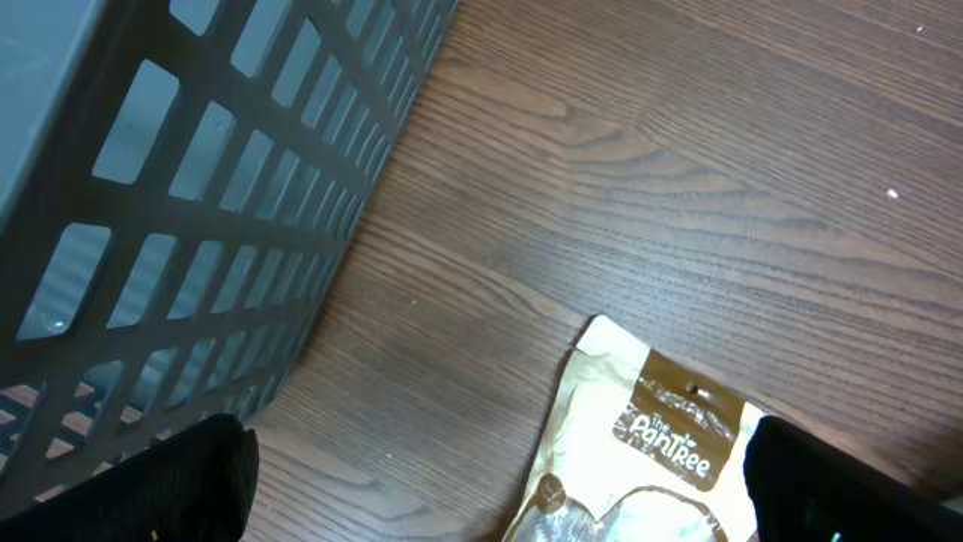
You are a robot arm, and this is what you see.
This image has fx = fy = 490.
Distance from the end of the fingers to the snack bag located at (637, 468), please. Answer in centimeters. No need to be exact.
24 cm

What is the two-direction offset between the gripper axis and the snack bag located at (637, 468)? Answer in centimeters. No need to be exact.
right: 9 cm / down: 17 cm

